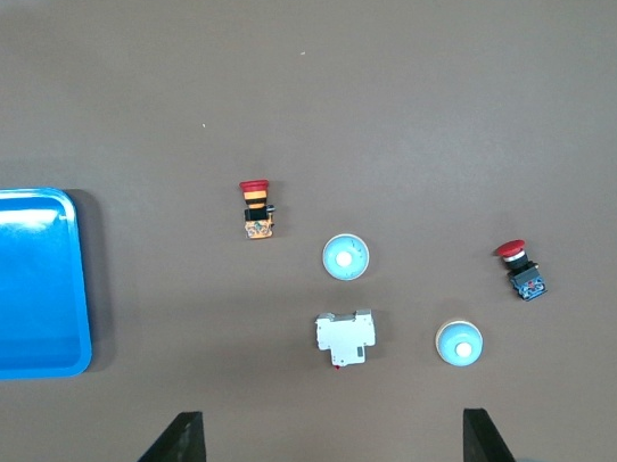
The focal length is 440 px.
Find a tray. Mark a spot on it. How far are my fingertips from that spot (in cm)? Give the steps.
Where the fingertips would meet: at (333, 418), depth ≈ 16.4 cm
Tray: at (42, 323), depth ≈ 63.3 cm
Ahead = object depth - fingertip depth = 63.3 - 16.4 = 46.9 cm
Right of the fingertips ≈ -45.3 cm
Down from the fingertips ≈ 3.6 cm
Total distance = sqrt(ahead^2 + right^2 + down^2) = sqrt(46.9^2 + (-45.3)^2 + 3.6^2) = 65.3 cm
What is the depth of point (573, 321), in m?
0.618
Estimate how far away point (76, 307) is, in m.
0.600
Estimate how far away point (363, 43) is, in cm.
58.6
